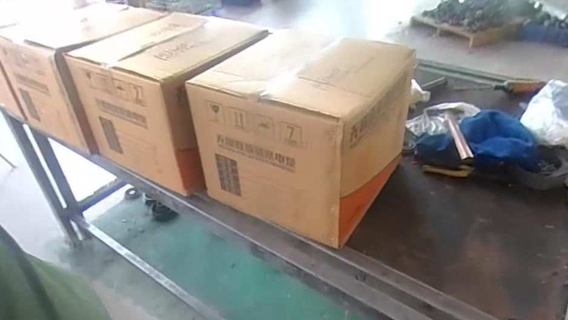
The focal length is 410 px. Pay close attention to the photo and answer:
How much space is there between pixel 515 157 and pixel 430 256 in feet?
1.229

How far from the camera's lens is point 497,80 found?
135.7 centimetres

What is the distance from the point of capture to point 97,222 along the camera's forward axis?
2084mm

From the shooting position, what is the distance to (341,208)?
797 mm

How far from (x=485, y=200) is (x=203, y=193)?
679mm

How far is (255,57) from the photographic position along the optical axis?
3.078 ft

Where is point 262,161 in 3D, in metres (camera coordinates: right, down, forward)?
(-0.043, 0.003, 0.825)

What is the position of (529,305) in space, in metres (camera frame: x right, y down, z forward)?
(0.440, 0.260, 0.730)

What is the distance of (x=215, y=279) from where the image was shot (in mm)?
1868

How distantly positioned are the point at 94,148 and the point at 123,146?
0.151 meters

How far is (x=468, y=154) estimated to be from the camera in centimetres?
102.5

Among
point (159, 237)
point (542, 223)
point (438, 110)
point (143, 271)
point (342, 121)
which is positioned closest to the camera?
point (342, 121)

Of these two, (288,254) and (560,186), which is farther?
(560,186)

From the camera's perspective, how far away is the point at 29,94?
47.33 inches

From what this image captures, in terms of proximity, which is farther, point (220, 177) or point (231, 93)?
point (220, 177)

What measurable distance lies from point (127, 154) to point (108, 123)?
0.093 metres

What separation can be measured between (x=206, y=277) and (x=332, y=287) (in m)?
1.234

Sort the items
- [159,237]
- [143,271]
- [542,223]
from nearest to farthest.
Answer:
1. [542,223]
2. [143,271]
3. [159,237]

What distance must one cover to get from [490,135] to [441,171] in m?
0.165

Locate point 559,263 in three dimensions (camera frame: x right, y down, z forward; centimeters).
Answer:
(53.6, 20.2, 79.4)

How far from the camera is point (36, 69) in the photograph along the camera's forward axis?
3.521ft

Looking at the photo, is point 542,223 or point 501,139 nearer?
point 542,223

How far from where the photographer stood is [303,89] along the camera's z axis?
76.5cm
